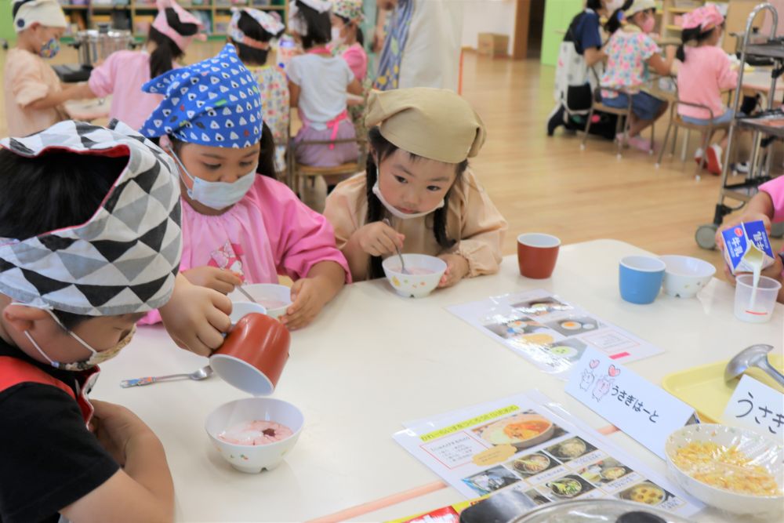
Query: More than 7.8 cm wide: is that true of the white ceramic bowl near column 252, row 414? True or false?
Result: true
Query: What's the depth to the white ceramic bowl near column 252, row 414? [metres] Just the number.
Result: 1.515
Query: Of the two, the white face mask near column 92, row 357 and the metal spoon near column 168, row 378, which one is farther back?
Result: metal spoon
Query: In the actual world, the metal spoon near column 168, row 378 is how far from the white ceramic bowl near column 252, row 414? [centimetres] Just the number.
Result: 18.3
